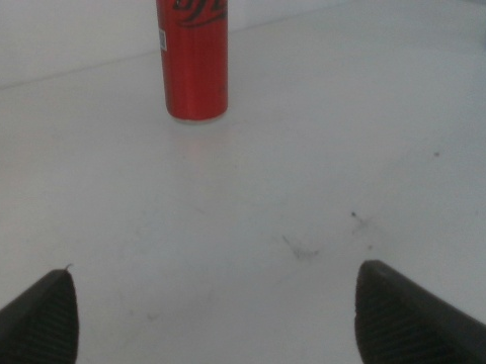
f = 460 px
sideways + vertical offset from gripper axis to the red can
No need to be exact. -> 1 centimetre to the left, 5 centimetres up
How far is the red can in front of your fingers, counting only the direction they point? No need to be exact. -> 27 centimetres
